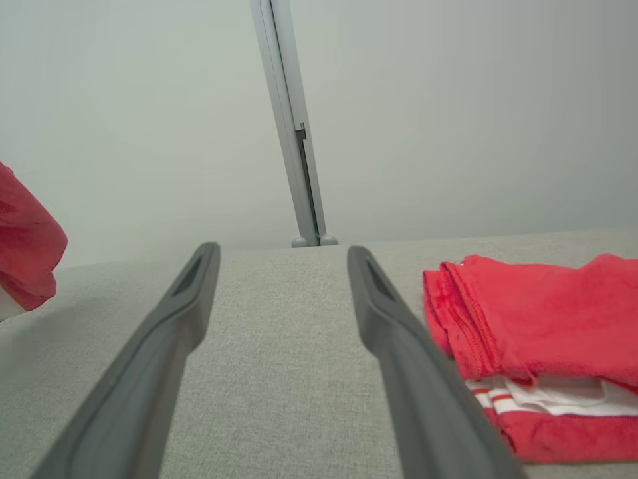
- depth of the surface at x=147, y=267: 19.7 in
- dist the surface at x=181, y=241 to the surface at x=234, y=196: 8.7 in
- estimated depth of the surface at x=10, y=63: 26.7 in
